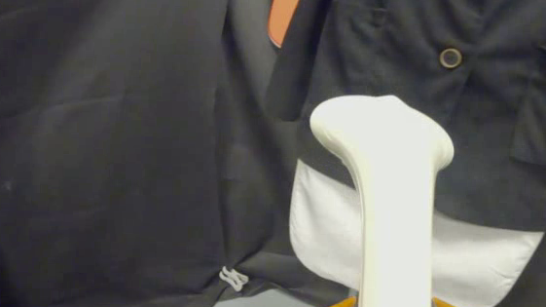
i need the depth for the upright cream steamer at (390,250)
approx. 0.117 m
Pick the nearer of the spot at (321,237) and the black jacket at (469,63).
the black jacket at (469,63)
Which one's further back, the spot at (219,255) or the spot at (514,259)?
the spot at (219,255)
